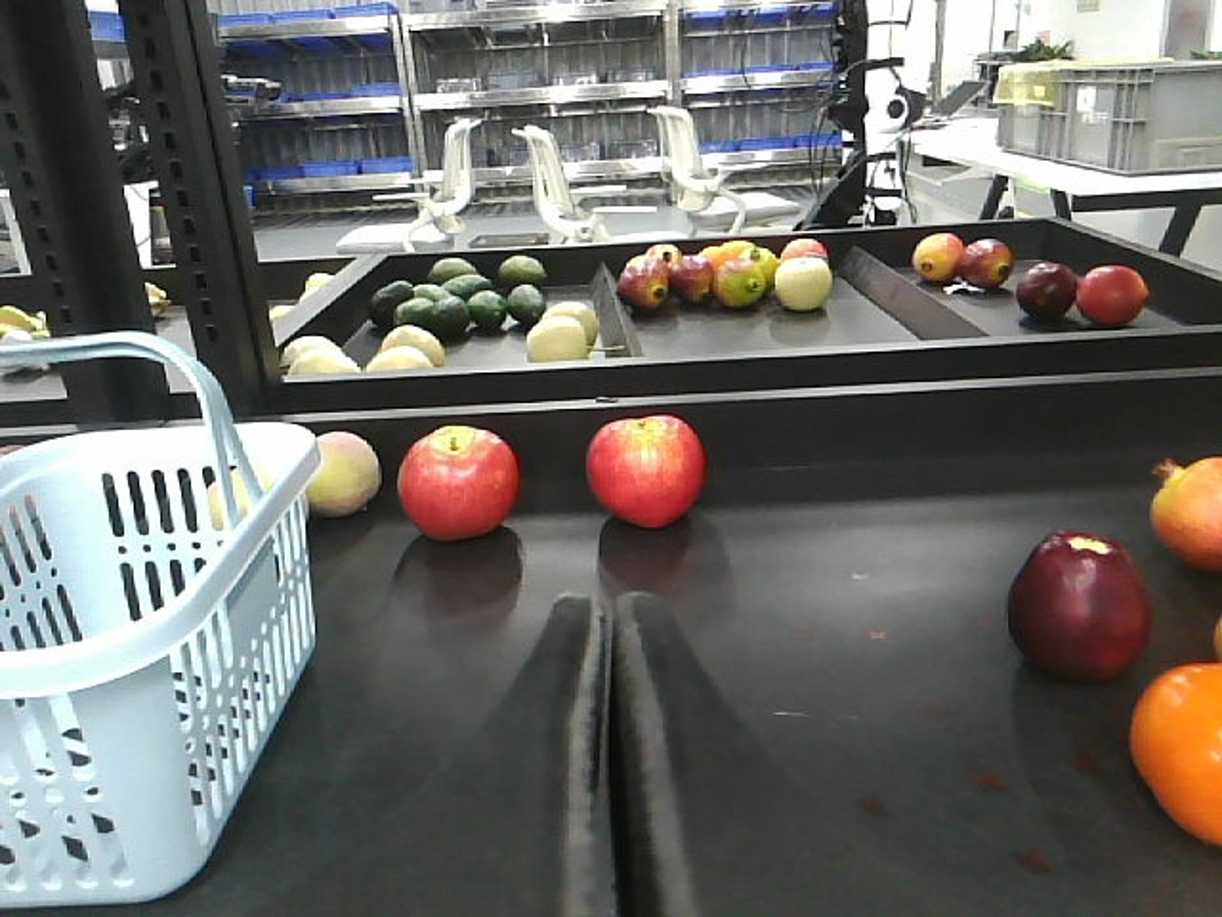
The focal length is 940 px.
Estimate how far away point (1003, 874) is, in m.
0.433
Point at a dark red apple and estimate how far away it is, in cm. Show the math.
Position in the image: (1079, 604)
Endpoints: (1068, 678), (1092, 535)
Apparent size = sqrt((1092 - 1068)^2 + (678 - 535)^2) = 145 px
Actual size ≈ 8.3 cm
Depth = focal length * actual size / apparent size = 940 * 8.3 / 145 = 53.8 cm
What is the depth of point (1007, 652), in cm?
59.1
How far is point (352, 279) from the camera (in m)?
1.453
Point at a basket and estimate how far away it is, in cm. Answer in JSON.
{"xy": [134, 633], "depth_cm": 38.3}
